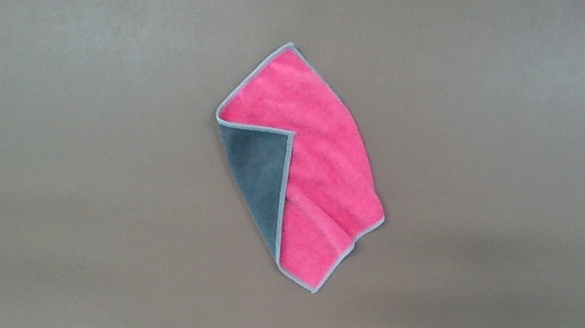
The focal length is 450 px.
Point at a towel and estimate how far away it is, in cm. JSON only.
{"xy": [297, 158], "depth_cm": 55.7}
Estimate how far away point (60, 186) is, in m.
0.575
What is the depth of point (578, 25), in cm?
50.6
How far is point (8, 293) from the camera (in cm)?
61.4
